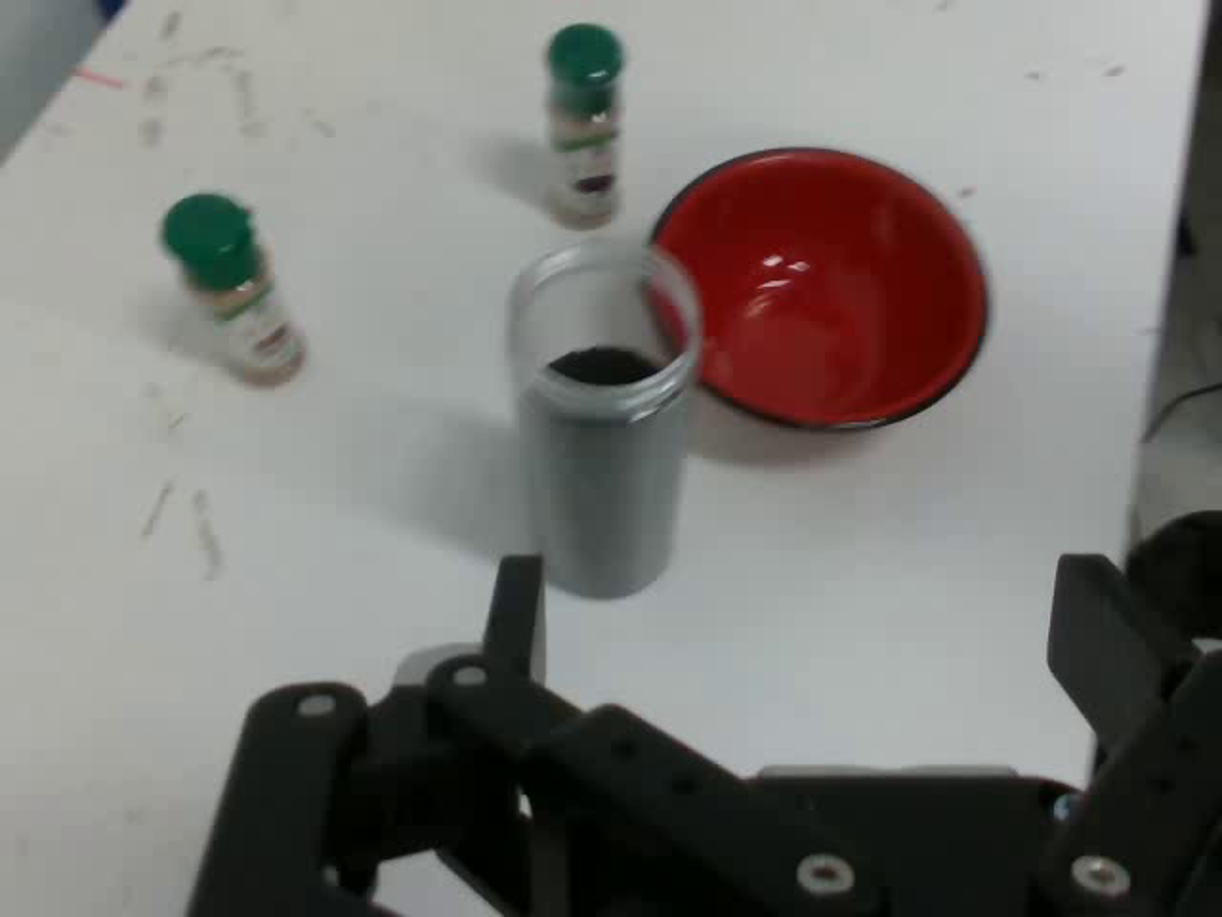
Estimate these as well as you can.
(1) If you covered the right half of this photo with your hand, would most of the green lid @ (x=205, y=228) still be visible?
Solution: yes
(2) Suppose someone pokes the green lid so it slides right in the picture; does it go toward the centre or away from the centre of the frame?
Solution: toward the centre
